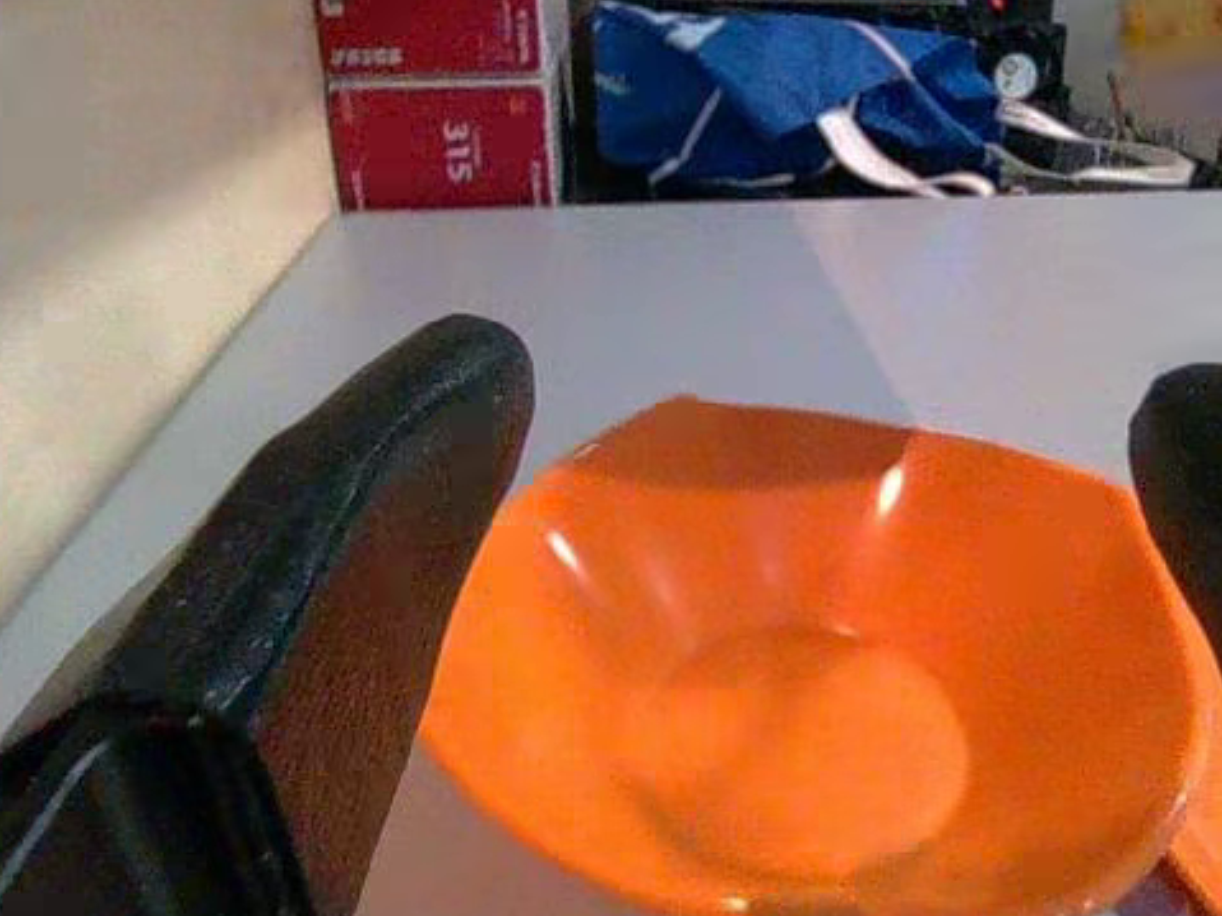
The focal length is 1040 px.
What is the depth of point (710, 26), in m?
0.847
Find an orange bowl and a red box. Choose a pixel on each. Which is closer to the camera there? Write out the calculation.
Orange bowl: pixel (784, 667), depth ≈ 30.6 cm
Red box: pixel (417, 141), depth ≈ 74.4 cm
Compare the depths: 30.6 < 74.4
Closer to the camera: orange bowl
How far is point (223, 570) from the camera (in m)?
0.062
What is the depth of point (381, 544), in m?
0.071
